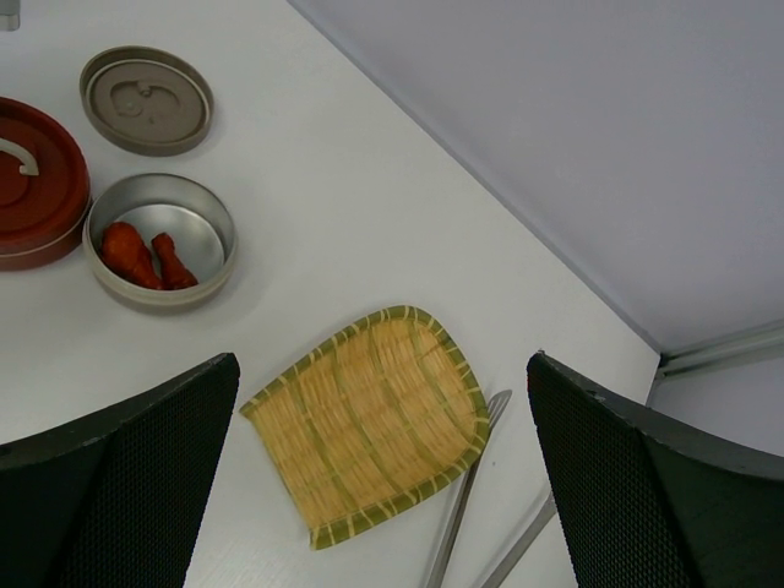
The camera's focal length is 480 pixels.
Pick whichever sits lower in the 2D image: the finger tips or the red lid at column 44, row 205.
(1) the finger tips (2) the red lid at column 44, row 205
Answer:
1
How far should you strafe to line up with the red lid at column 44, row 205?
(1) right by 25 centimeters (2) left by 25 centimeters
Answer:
2
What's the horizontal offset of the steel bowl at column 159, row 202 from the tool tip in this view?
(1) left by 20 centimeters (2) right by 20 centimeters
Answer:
1
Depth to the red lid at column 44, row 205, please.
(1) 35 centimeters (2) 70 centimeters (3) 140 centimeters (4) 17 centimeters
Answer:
1
